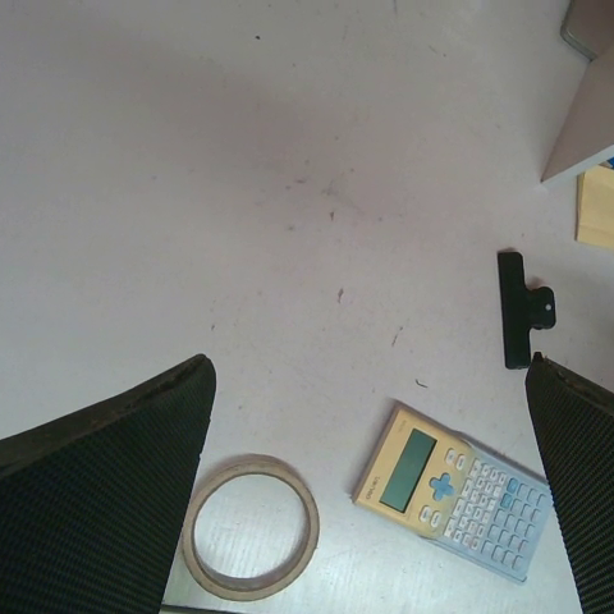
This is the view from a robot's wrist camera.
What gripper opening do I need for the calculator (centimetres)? ~8.1 cm
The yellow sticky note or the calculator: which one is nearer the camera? the calculator
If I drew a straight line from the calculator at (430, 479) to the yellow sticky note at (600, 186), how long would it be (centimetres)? ~31.5 cm
